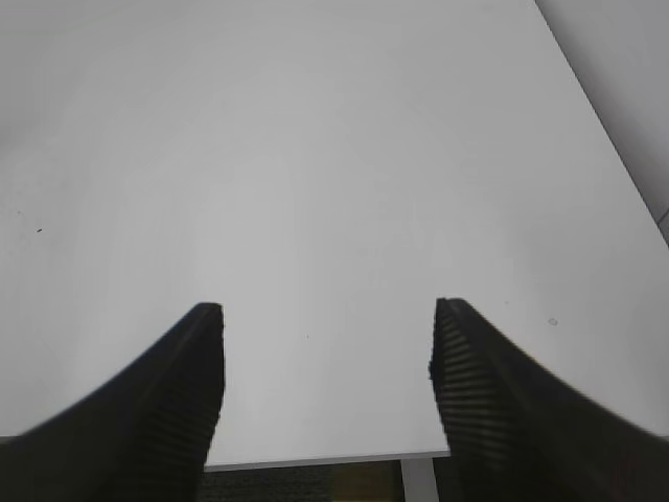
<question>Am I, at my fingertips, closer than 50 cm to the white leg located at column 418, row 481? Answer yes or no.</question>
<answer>Yes.</answer>
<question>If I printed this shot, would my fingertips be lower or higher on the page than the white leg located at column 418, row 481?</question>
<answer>Higher.</answer>
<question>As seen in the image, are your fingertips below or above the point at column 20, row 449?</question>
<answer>Above.</answer>
